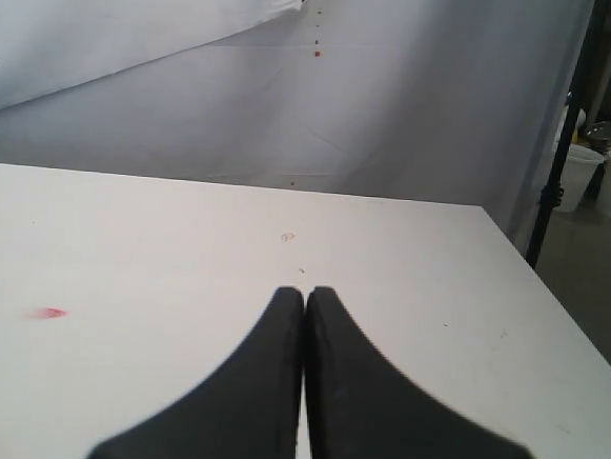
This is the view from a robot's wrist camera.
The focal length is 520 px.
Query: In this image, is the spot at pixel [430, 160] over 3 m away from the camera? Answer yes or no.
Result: No
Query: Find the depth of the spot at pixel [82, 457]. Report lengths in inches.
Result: 12.7 in
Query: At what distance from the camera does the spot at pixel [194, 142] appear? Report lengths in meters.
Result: 0.954 m
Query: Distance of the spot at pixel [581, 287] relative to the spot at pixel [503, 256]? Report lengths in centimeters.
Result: 158.3 cm
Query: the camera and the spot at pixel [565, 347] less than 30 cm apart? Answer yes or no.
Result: No
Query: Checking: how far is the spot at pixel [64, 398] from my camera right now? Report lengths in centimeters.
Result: 35.8 cm
